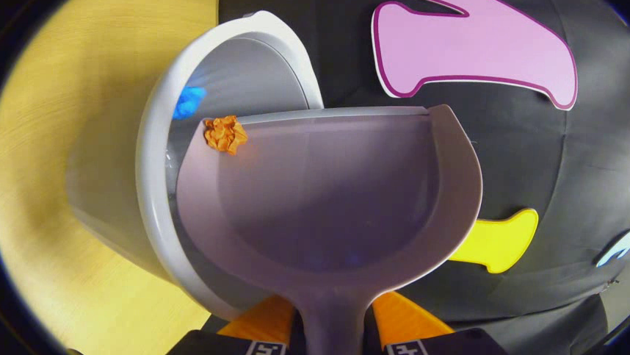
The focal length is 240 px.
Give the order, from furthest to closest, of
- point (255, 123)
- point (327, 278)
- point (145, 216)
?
point (255, 123), point (327, 278), point (145, 216)

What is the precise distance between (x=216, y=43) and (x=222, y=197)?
123mm

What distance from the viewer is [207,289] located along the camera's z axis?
0.10m

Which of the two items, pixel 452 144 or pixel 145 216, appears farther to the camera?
pixel 452 144

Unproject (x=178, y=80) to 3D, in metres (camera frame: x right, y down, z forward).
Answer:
(-0.059, -0.046, 0.080)

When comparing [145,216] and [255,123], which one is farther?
[255,123]

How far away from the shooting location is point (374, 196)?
0.510 feet

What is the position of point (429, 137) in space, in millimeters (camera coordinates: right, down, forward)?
(86, -35, 161)

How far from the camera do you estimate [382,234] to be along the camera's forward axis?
0.15 m

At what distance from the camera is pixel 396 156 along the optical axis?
0.527 feet

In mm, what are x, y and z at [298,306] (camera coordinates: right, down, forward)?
(-9, 70, 97)

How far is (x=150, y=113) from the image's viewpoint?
7.4 centimetres

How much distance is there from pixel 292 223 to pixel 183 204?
76 mm

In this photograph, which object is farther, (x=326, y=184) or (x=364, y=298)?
(x=326, y=184)

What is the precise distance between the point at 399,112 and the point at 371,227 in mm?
101

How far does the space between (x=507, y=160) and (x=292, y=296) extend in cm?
28.0

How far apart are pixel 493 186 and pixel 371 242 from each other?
209 millimetres

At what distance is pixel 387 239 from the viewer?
0.475 feet

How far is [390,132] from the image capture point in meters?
0.17

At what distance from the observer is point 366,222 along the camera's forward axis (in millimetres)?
151

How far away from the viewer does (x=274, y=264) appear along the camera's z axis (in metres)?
0.14

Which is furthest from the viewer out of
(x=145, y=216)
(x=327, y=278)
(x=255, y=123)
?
(x=255, y=123)

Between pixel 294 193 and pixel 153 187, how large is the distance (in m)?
0.10
